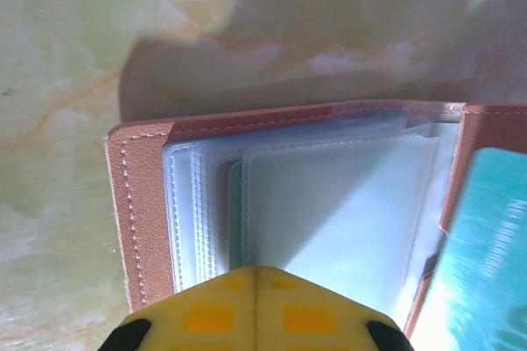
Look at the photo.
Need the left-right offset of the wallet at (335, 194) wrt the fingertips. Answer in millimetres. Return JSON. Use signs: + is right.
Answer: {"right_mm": 21}
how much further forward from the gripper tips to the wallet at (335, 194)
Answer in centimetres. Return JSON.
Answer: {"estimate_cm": 0.7}
